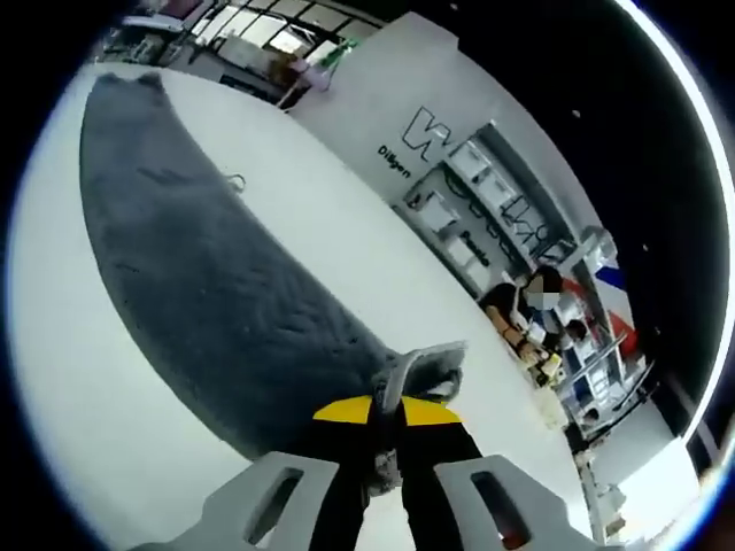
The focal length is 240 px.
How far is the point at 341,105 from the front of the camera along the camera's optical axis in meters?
2.065

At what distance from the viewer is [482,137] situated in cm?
194.4

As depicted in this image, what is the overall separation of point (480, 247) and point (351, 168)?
1.658 m

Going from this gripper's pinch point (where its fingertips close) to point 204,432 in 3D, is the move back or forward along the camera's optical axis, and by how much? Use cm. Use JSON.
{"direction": "back", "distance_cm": 4.7}

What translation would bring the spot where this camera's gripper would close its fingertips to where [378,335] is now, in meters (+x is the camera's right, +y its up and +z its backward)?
(-0.014, 0.002, -0.134)

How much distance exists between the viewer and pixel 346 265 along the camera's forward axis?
0.318 metres

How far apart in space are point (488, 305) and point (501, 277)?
0.997 m

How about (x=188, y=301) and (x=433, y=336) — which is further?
(x=433, y=336)

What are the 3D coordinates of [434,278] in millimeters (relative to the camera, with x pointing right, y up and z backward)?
(152, 24, -674)

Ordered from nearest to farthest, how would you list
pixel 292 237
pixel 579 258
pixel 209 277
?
pixel 209 277 < pixel 292 237 < pixel 579 258

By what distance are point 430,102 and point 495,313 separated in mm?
2282

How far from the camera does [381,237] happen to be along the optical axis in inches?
21.00

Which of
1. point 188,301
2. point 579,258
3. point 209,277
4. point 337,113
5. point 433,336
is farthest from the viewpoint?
point 337,113

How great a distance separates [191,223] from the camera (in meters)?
0.148

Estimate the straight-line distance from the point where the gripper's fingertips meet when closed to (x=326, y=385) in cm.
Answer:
6.5

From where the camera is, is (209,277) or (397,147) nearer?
(209,277)

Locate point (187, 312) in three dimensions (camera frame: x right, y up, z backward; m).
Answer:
(-0.118, -0.016, -0.113)

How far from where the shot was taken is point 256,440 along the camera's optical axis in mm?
99

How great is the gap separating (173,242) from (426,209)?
211.8 centimetres

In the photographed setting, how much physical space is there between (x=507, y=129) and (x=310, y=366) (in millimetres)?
2912

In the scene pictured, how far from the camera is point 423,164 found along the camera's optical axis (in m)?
2.296

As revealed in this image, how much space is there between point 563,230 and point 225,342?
2703 mm

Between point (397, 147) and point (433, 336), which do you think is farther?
point (397, 147)

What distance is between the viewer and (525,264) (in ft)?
8.052

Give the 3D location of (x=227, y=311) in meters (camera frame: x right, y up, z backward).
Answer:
(-0.102, -0.017, -0.139)

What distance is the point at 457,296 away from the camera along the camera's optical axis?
76.7 cm

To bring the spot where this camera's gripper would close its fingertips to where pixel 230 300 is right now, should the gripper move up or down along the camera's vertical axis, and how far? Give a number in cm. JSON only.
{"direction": "up", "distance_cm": 4.6}
